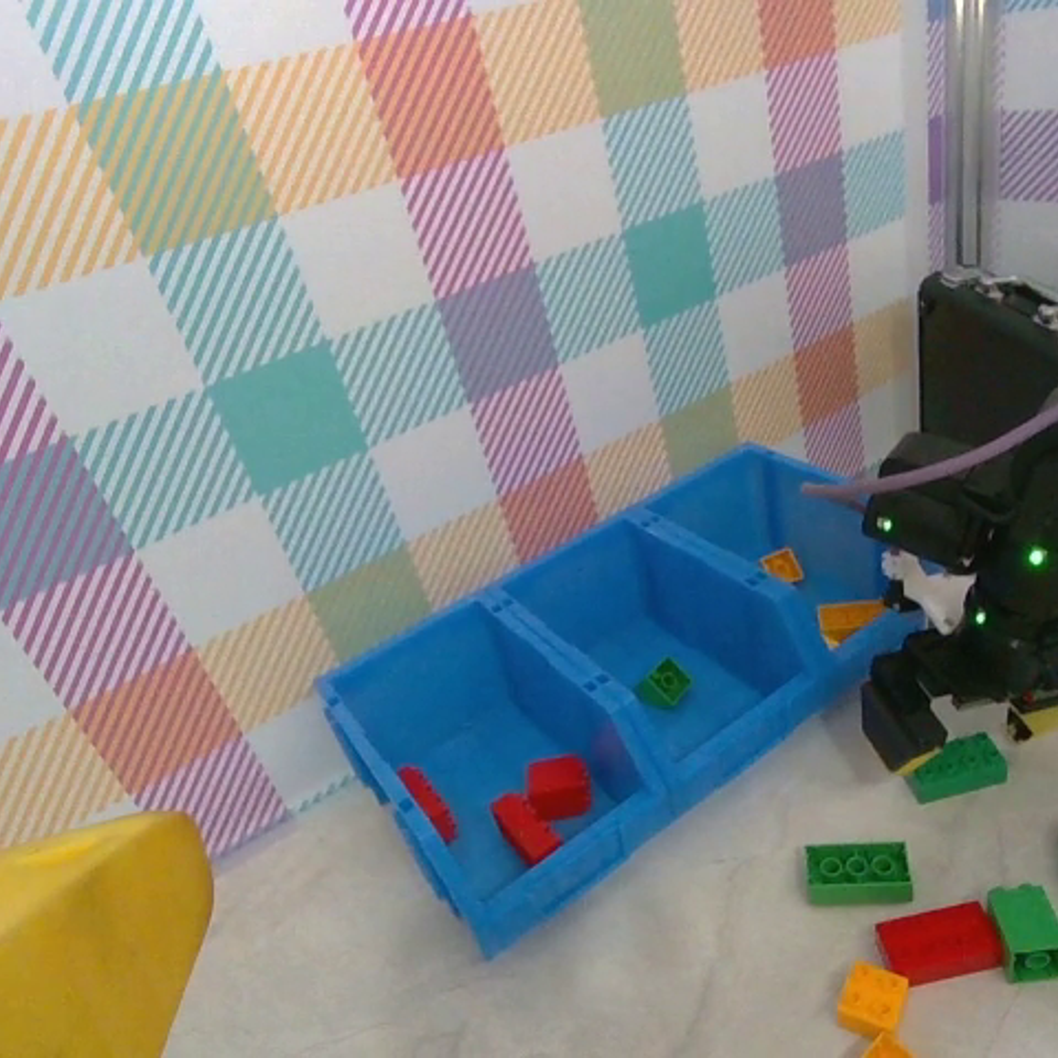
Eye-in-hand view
Taking the green brick @ (843, 871) as reference, the blue plastic three-part bin @ (523, 673) appears on the left side in the photo.
Sliding the green brick @ (843, 871) over to the blue plastic three-part bin @ (523, 673) would move it in the image in this vertical direction: up.
